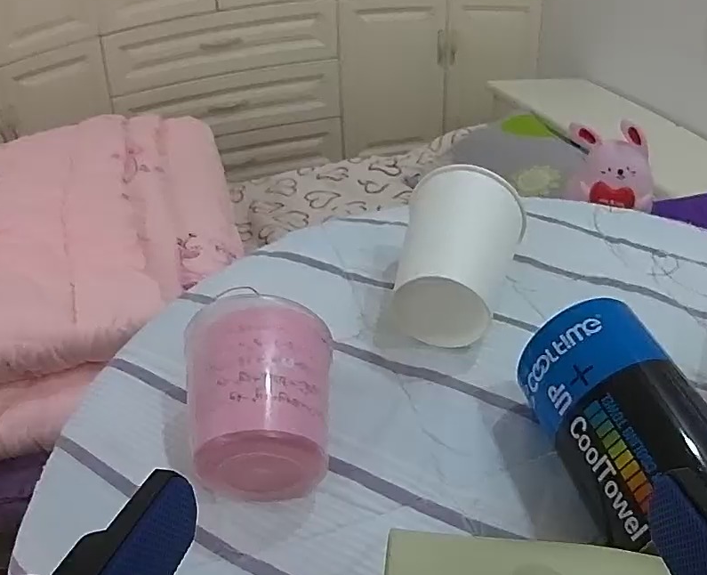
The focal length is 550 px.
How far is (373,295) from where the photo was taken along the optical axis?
33.0 centimetres

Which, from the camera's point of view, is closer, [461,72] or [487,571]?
[487,571]

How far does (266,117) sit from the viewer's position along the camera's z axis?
1.814 meters

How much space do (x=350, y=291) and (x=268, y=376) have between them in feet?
0.431

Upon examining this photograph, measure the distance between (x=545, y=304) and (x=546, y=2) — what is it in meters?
1.906

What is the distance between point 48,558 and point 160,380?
11.5 centimetres

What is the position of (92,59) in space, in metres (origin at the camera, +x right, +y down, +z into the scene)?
(-0.866, -0.744, 1.541)

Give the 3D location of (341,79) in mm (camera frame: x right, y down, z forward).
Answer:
(-56, -720, 1814)

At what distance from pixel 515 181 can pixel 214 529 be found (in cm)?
102.2

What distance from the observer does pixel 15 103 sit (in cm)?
152.5

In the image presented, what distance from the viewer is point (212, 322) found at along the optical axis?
0.228 metres

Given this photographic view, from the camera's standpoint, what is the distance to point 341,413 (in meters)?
0.257

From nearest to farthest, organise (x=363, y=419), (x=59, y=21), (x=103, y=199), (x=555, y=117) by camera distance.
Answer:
(x=363, y=419), (x=103, y=199), (x=555, y=117), (x=59, y=21)

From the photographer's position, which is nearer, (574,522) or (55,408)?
(574,522)

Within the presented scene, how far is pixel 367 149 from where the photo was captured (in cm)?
198.2

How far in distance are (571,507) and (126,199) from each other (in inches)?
35.49

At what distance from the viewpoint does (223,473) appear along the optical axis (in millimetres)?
203

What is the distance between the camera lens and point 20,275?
0.706m

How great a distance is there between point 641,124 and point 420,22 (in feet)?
2.830

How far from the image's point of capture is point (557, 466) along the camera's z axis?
22.1cm

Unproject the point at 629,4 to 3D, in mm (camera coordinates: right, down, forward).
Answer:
(813, -890, 1367)

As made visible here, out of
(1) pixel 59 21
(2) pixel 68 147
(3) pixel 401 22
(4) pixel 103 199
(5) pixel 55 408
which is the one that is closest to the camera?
(5) pixel 55 408
